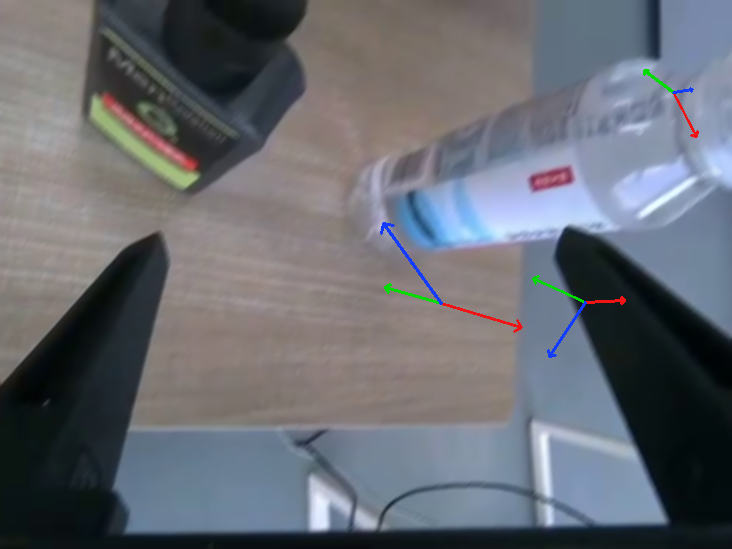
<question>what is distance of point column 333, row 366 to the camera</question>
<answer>Around 0.291 metres.</answer>
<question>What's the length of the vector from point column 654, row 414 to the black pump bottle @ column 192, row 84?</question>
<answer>Around 0.144 metres.</answer>
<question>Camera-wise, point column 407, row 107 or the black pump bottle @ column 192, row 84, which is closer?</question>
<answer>The black pump bottle @ column 192, row 84.</answer>
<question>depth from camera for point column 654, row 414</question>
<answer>Around 0.093 metres.</answer>
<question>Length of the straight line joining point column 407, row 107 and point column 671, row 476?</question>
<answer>Around 0.274 metres.</answer>
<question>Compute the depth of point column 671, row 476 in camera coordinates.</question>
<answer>Around 0.089 metres.</answer>
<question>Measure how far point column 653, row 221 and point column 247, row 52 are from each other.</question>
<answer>Around 0.141 metres.</answer>
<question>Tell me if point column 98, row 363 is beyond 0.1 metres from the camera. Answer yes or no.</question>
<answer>No.</answer>
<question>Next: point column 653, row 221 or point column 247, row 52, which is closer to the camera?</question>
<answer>Point column 247, row 52.</answer>
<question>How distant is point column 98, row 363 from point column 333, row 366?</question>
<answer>Around 0.215 metres.</answer>
